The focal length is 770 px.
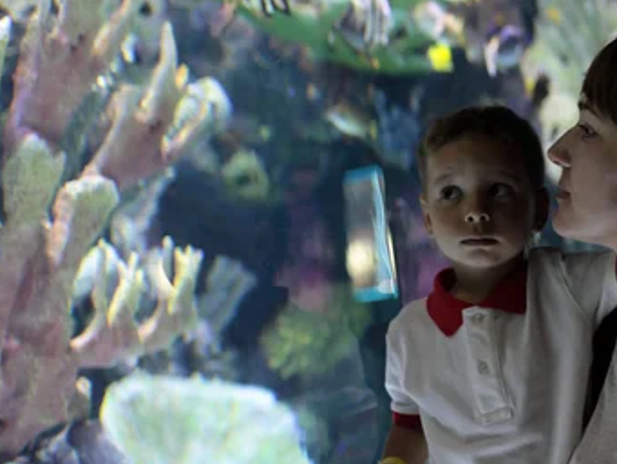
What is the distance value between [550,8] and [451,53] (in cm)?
86

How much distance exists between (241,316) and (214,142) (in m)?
0.59

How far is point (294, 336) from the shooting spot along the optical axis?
8.84 feet

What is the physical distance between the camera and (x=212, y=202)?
2593 mm

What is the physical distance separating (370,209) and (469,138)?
1619 mm

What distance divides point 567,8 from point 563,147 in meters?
3.29

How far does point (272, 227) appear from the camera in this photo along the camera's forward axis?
8.89 ft

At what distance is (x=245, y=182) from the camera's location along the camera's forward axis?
267 centimetres

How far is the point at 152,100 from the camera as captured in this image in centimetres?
248

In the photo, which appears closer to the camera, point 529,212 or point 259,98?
point 529,212

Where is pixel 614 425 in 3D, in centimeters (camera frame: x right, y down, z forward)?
(39, 25, 97)

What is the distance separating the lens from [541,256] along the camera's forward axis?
4.42 ft

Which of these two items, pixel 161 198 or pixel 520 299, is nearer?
pixel 520 299

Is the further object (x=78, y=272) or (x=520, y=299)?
(x=78, y=272)

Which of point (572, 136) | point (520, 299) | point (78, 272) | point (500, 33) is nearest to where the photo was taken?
point (572, 136)

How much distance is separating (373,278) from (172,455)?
3.30ft

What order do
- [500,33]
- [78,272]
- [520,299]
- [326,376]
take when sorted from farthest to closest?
[500,33], [326,376], [78,272], [520,299]

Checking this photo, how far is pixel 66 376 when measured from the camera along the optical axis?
218 cm

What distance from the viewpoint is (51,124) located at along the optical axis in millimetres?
2250

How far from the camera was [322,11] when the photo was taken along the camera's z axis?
117 inches

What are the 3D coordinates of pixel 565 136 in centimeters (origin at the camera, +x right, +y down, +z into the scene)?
(35, -13, 104)

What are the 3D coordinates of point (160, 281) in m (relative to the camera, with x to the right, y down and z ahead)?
(-0.46, 0.15, 2.42)

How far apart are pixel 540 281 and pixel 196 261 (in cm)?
140
